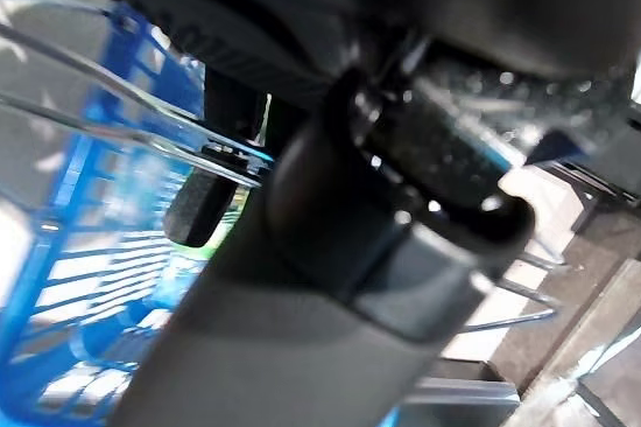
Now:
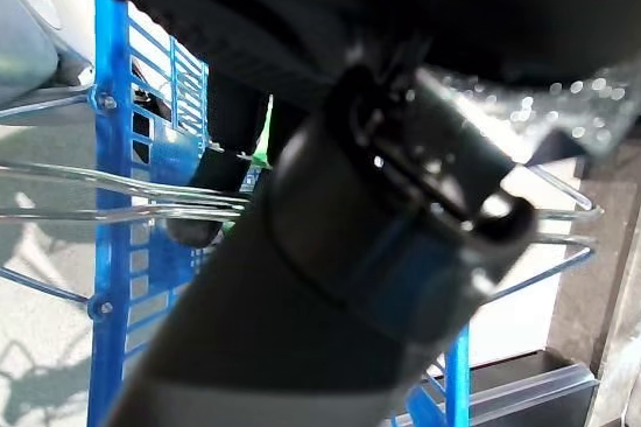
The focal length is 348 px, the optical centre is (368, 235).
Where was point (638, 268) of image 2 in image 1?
[589, 325]
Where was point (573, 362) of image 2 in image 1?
[505, 380]
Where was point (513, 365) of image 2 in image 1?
[456, 366]
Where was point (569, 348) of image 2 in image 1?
[506, 368]
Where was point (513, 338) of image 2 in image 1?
[464, 345]
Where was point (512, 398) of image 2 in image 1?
[447, 392]
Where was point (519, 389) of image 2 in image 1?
[455, 386]
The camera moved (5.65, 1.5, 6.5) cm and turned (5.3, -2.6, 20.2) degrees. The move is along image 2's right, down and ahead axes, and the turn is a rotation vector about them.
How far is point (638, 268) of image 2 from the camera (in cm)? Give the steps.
Same point in image 1: (589, 325)
Lens distortion: small
Corrected for the turn = (589, 325) rotated by (-5.3, 2.6, -20.2) degrees = (640, 273)
Disparity in y = 273 − 268 = 5 px, too small to triangulate
Estimated depth ≈ 74.6 cm
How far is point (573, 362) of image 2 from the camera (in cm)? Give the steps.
Same point in image 1: (505, 380)
Lens distortion: small
Corrected for the turn = (505, 380) rotated by (-5.3, 2.6, -20.2) degrees = (579, 359)
Disparity in x = 579 − 573 = 6 px, too small to triangulate
Estimated depth ≈ 83.7 cm
